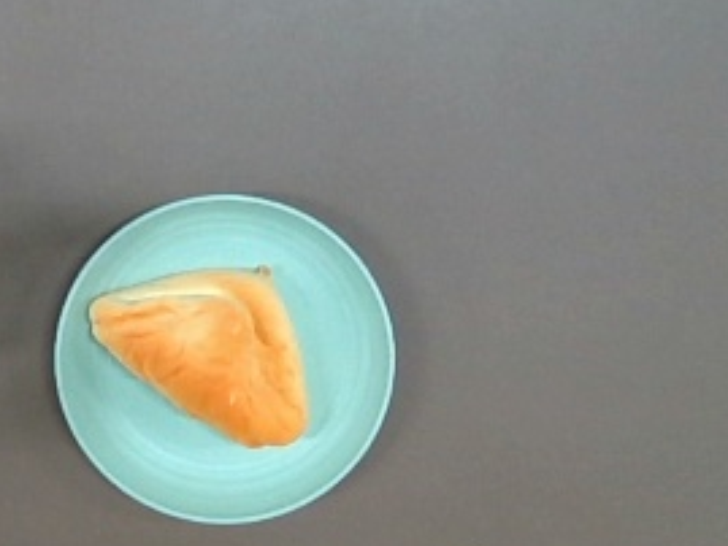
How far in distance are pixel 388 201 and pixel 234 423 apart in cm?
16.0

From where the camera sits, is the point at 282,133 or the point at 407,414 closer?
the point at 282,133

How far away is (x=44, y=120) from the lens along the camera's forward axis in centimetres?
59.3

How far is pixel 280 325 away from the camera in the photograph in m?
0.614

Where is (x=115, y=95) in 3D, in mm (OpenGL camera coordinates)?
(-146, 104, -596)

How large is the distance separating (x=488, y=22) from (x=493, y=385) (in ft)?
0.718

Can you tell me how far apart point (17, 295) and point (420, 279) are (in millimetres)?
244

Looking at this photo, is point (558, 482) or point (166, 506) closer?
point (166, 506)

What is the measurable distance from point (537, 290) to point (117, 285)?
252mm

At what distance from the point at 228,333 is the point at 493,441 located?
18.6 centimetres

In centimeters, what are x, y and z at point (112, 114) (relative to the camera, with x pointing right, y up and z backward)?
(-14.8, 9.3, -59.8)

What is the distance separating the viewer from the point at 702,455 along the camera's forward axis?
27.18 inches

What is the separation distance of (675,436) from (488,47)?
0.267 m

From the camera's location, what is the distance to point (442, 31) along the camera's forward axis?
61.8 cm

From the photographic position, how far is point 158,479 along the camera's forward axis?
630 millimetres

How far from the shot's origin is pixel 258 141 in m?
0.614

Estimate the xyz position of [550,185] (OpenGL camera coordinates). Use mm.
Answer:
(109, 54, -644)

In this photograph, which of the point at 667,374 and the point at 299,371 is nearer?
the point at 299,371

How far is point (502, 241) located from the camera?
2.122ft

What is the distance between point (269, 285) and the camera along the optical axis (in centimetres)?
61.8

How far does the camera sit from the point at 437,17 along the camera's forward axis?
24.23 inches
